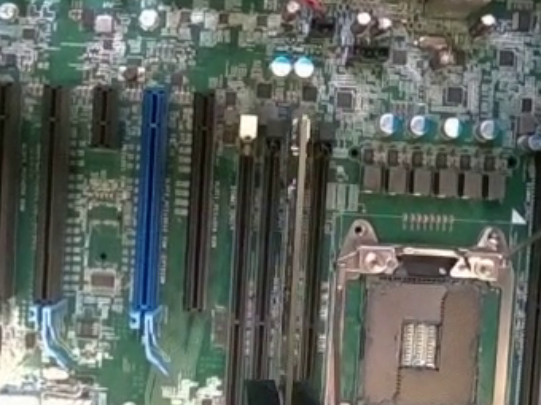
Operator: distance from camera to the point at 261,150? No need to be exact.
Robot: 26 cm
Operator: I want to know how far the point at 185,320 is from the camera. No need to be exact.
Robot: 26 cm
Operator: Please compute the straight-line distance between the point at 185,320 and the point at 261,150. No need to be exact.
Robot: 8 cm
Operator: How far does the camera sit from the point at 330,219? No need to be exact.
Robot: 26 cm
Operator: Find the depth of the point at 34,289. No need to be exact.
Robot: 25 cm
